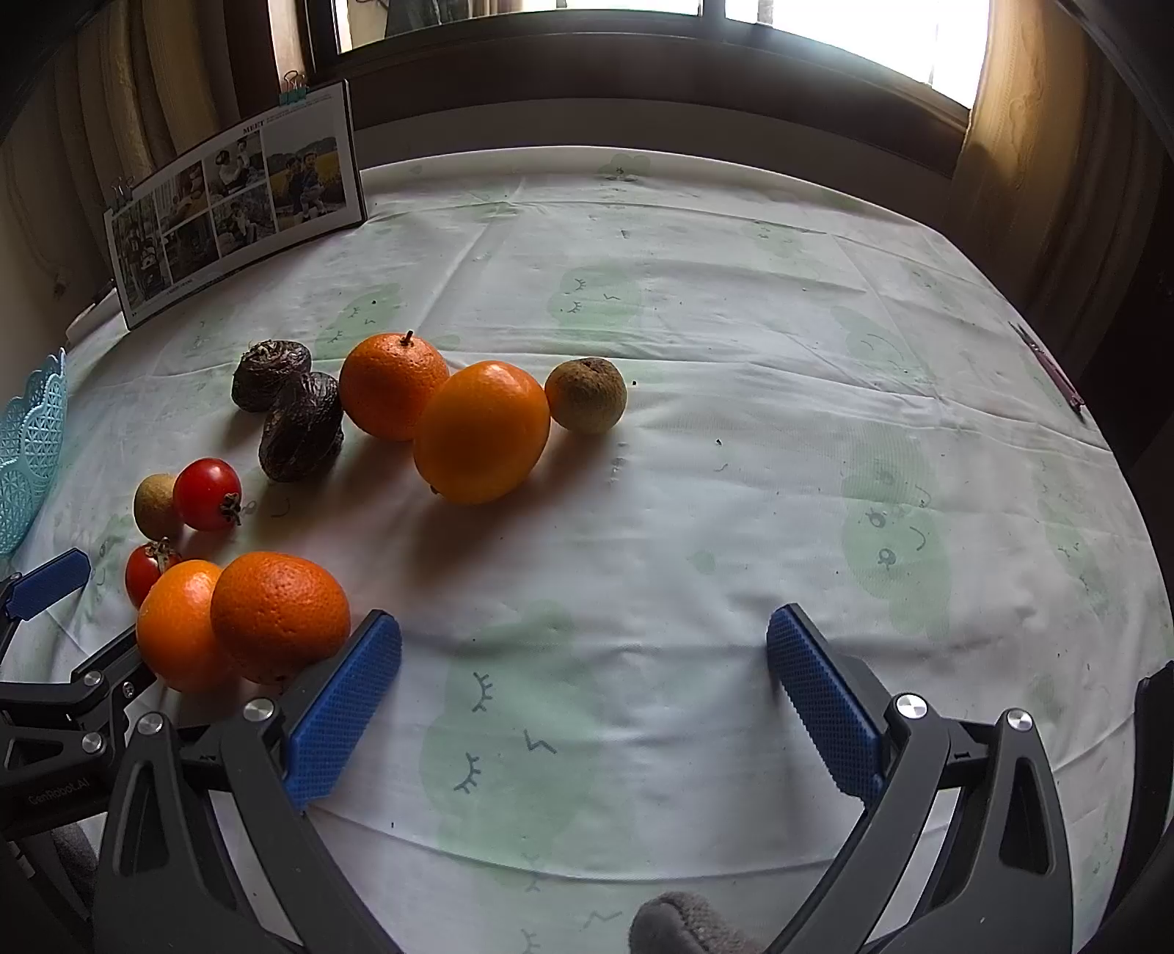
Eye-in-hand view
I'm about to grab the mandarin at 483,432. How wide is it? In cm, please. 3.5 cm.
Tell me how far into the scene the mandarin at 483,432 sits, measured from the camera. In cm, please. 11.9 cm.
